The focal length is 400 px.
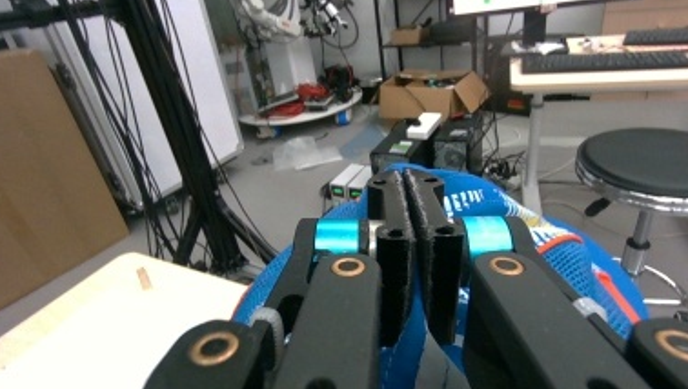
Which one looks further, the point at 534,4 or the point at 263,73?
the point at 263,73

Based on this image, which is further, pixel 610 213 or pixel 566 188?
pixel 566 188

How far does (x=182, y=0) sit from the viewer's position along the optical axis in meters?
1.906

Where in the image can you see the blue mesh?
(561, 248)

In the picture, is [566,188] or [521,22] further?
[521,22]

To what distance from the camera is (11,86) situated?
1527 millimetres

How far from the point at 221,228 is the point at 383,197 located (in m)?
1.401

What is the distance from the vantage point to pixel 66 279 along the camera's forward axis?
182.3cm

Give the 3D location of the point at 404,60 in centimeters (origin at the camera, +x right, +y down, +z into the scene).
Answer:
(49.0, -107.0, 312.6)

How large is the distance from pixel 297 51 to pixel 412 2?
961mm

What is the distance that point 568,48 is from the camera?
1319mm

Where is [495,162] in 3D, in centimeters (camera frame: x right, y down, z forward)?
(75.7, -15.8, 193.5)

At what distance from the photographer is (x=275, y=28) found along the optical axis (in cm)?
254.1

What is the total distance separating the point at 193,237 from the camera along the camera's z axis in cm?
139.9

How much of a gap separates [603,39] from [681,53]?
1.199ft

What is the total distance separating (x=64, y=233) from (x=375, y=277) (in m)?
2.146

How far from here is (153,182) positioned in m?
1.206

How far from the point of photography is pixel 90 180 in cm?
182.9
